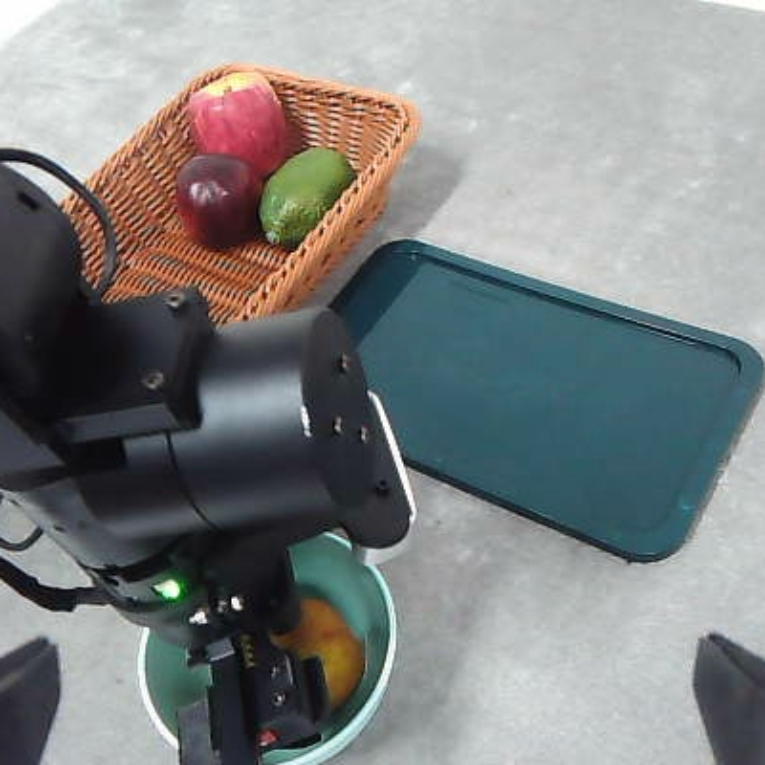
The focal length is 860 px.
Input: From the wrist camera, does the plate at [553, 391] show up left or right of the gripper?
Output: Right.
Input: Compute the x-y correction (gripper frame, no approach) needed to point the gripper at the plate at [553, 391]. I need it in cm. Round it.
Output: 11 cm to the right, 8 cm down.
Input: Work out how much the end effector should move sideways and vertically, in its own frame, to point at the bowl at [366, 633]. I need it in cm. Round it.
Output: 1 cm to the left, 16 cm down.
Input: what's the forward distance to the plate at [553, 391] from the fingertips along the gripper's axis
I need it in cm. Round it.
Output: About 39 cm.
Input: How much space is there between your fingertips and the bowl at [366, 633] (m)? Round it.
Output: About 0.30 m.
